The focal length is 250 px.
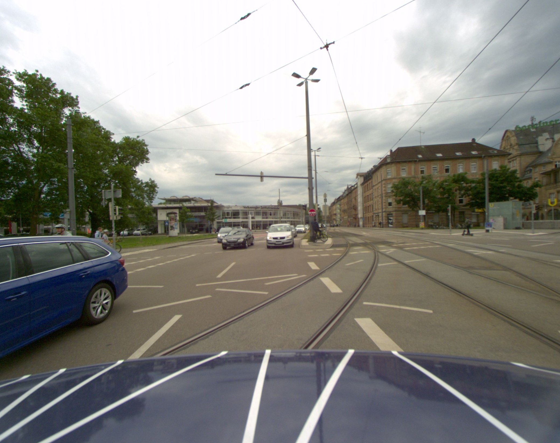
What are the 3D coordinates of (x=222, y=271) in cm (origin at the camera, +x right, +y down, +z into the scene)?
(-217, 184, 896)

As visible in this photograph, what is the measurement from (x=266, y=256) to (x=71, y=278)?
9.70 meters

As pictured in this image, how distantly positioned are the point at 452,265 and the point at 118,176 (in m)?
38.5

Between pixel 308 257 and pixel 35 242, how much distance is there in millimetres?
33049

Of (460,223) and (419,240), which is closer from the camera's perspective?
(419,240)

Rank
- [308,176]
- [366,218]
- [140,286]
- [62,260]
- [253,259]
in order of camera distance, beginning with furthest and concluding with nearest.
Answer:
[366,218]
[308,176]
[253,259]
[140,286]
[62,260]

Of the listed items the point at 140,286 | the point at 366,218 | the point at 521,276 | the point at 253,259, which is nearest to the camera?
the point at 140,286

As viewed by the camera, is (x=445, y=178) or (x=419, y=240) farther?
(x=445, y=178)

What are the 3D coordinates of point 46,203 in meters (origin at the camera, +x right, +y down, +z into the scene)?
(-29.34, -2.26, 29.33)

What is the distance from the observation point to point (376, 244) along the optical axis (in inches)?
760

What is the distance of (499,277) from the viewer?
7.57m

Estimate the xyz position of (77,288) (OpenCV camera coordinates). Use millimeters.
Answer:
(-2967, 974, 3421)

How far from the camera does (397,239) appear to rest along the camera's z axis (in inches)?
947

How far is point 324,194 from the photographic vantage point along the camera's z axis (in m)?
26.3

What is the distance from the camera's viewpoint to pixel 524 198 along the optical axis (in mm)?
46783

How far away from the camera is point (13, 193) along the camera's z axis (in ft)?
92.4

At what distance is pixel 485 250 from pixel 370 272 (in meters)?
10.2

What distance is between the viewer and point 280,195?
75.0 m

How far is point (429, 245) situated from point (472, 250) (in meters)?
3.59

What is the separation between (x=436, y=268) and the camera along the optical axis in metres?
8.96

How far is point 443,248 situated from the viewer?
15.9 metres

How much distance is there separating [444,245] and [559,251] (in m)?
5.16
